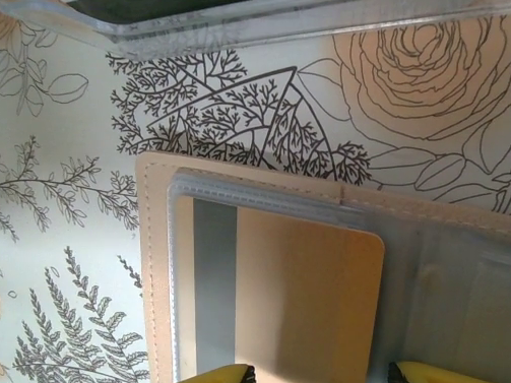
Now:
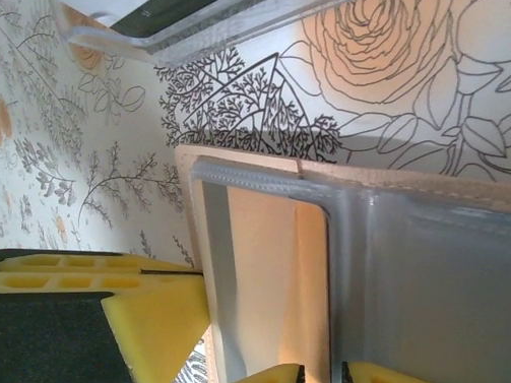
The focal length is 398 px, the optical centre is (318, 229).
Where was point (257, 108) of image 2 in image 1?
[260, 123]
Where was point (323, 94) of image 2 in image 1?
[352, 121]
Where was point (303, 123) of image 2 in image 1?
[322, 148]
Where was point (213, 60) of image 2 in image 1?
[201, 61]
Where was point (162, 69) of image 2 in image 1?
[118, 59]
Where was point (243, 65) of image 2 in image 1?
[244, 73]
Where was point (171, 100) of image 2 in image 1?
[130, 97]
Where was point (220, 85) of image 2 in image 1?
[209, 91]
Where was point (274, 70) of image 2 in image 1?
[289, 85]
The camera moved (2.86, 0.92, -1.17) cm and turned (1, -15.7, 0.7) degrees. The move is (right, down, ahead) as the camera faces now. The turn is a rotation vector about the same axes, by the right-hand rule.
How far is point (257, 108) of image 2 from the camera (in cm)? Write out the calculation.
Match in image 1: (260, 123)
Lens distortion: small
Corrected for the turn = (260, 123) rotated by (-1, 15.7, -0.7) degrees = (369, 131)
Parallax in x = 369 - 257 = 112 px
Pixels from centre = 369 - 318 = 51 px
Depth = (focal length * move right - pixels from centre * move ahead) / parallax = (398 * 2.86 - 51 * (-1.17)) / 112 = (1138.28 - (-59.67)) / 112 = 1197.95 / 112 = 10.7 cm
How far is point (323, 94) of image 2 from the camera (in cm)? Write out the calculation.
Match in image 1: (352, 121)
Lens distortion: small
Corrected for the turn = (352, 121) rotated by (-1, 15.7, -0.7) degrees = (466, 121)
Parallax in x = 466 - 323 = 143 px
Pixels from centre = 466 - 318 = 148 px
Depth = (focal length * move right - pixels from centre * move ahead) / parallax = (398 * 2.86 - 148 * (-1.17)) / 143 = (1138.28 - (-173.16)) / 143 = 1311.44 / 143 = 9.2 cm
